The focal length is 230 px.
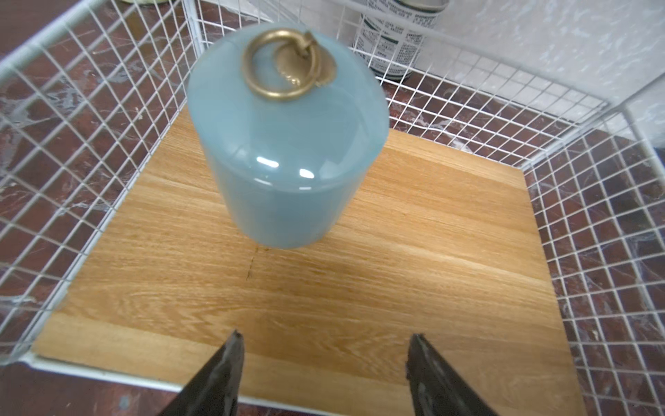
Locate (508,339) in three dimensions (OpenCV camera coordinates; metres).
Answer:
(0.118, 0.077, 0.150)

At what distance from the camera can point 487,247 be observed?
0.174 metres

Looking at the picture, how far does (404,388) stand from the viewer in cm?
12.7

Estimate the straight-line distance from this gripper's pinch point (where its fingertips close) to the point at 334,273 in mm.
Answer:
50

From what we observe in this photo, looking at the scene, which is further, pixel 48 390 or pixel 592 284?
pixel 592 284

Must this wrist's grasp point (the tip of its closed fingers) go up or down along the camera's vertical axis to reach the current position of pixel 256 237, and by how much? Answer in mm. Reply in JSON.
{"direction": "up", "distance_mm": 36}

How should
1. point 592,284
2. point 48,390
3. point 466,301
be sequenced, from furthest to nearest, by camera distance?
1. point 592,284
2. point 466,301
3. point 48,390

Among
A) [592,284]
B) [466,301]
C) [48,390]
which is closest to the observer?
[48,390]

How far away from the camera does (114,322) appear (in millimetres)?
114

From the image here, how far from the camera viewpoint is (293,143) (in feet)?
0.241

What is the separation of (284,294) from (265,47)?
0.110m

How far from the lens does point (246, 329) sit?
123 millimetres

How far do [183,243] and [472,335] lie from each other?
182mm

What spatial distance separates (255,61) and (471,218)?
0.591ft

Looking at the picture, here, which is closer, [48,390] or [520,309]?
[48,390]

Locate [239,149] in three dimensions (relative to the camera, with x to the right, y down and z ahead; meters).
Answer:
(-0.026, -0.018, 0.072)

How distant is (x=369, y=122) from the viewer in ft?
0.281

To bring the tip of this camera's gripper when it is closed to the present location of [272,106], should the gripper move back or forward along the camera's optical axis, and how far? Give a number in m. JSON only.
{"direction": "back", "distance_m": 0.022}

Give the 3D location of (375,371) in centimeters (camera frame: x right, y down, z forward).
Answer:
(2.8, 8.2, 12.7)

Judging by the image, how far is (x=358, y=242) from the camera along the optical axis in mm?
154

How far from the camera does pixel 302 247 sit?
0.473 feet

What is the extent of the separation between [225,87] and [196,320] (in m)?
0.106

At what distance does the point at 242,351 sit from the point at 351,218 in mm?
96

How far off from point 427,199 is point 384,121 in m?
0.109

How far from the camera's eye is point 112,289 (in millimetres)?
119

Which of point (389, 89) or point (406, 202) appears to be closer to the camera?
point (406, 202)

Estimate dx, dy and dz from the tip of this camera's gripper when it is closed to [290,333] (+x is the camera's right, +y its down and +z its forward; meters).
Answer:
(-0.019, 0.011, 0.031)
